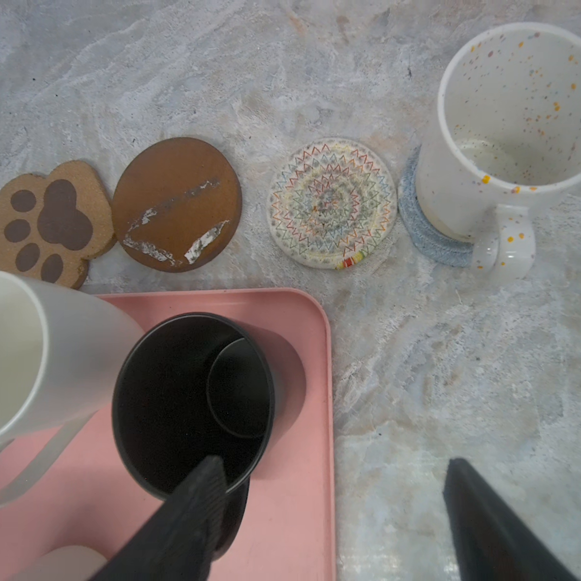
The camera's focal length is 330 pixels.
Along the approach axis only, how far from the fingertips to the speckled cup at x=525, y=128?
0.190 m
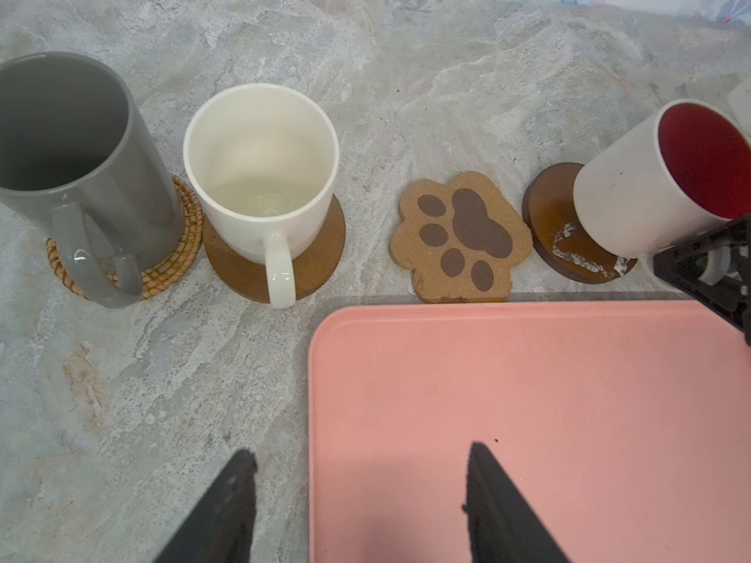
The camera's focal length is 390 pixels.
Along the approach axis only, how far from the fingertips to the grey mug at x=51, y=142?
0.168 m
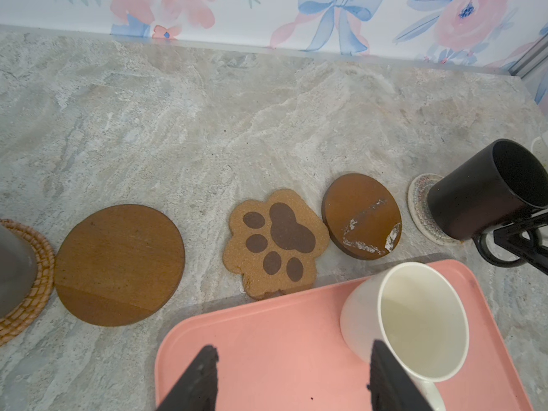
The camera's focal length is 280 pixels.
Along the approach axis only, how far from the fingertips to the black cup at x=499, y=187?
0.200 m
